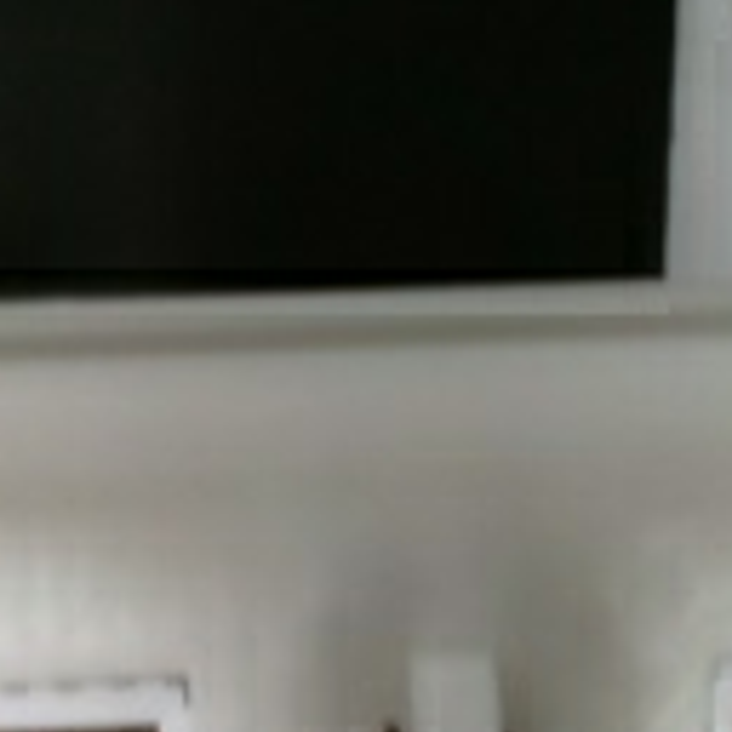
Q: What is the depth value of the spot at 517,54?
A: 0.135 meters
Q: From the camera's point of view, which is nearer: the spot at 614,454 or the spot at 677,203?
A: The spot at 614,454
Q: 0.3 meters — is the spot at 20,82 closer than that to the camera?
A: Yes
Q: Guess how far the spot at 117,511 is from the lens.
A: 0.087 meters
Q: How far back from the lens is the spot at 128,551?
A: 0.088 meters
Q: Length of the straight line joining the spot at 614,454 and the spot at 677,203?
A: 0.063 meters
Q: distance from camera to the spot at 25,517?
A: 0.087 meters
